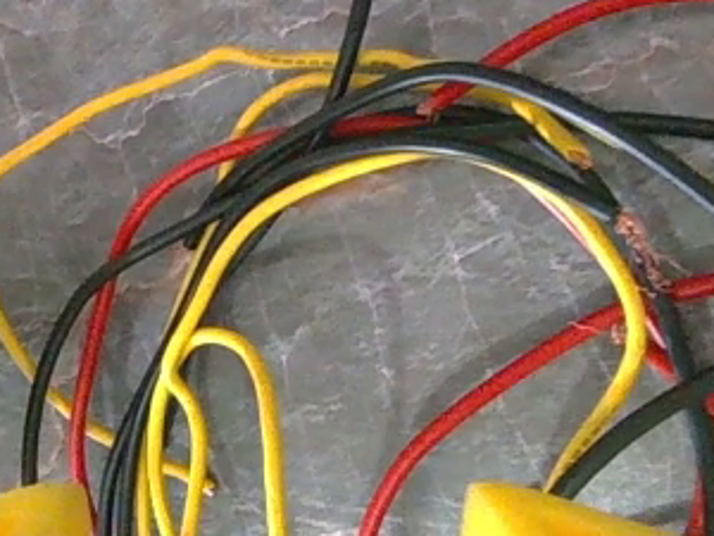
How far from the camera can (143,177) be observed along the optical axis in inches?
7.53

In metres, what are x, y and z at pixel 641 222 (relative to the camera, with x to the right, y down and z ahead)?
(0.046, -0.008, 0.156)

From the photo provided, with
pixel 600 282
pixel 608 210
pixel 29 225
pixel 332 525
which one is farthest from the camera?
pixel 29 225

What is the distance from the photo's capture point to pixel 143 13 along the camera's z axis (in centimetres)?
18.6

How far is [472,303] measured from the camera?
0.168 meters

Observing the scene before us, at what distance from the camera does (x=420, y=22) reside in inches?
6.50

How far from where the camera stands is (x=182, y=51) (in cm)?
18.4

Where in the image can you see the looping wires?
(408, 232)

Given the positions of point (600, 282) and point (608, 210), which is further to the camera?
point (600, 282)

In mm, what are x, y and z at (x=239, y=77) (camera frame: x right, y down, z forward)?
(-23, -38, 180)

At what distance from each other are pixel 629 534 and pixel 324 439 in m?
0.105

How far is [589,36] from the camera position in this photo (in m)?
0.155

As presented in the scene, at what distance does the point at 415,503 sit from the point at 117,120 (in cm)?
9.7

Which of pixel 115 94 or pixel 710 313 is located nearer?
pixel 710 313

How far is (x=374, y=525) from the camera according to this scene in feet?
0.545

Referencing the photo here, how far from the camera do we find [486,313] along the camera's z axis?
0.550 ft

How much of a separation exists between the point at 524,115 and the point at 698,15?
3.1 cm
